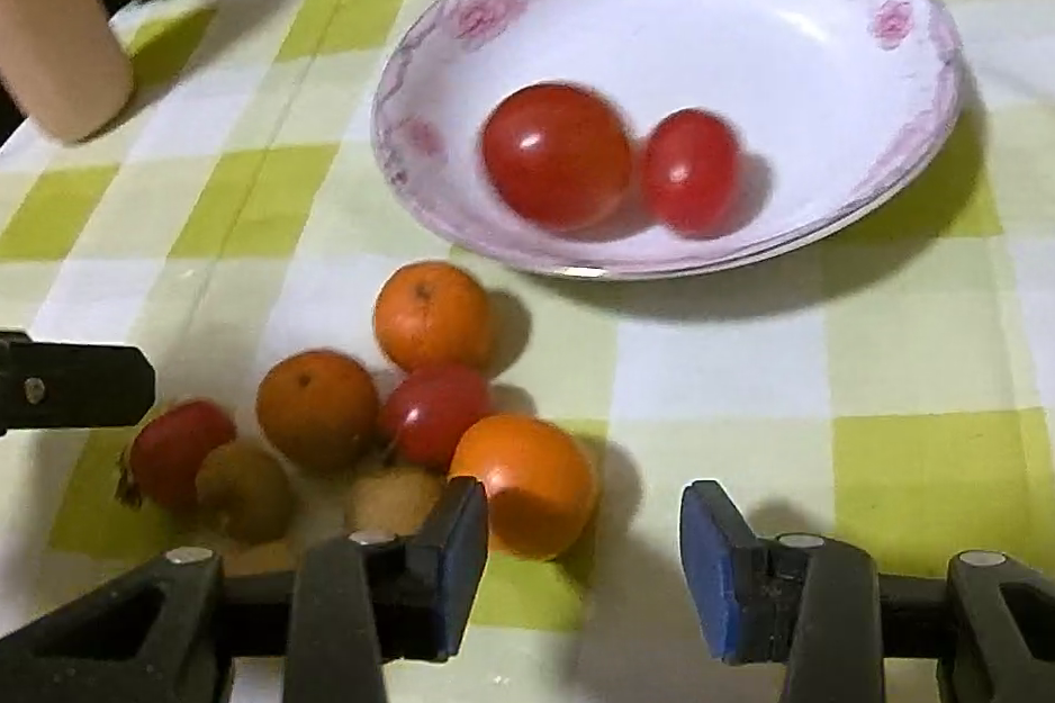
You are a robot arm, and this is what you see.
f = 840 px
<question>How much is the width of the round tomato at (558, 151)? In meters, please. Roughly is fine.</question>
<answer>Somewhere near 0.04 meters.</answer>
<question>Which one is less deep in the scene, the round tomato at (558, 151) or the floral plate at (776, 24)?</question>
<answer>Should be the round tomato.</answer>
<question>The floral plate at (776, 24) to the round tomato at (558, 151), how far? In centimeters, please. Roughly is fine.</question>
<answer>About 12 centimeters.</answer>
